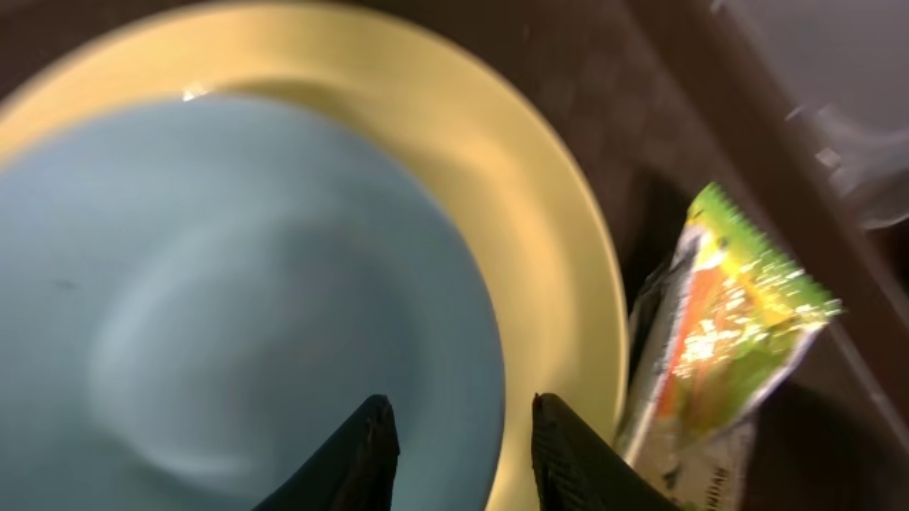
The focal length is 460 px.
L/R of the yellow round plate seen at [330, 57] w.r.t. gripper: Left
the yellow round plate forward separation from fingertips along the tool axis: 0.08 m
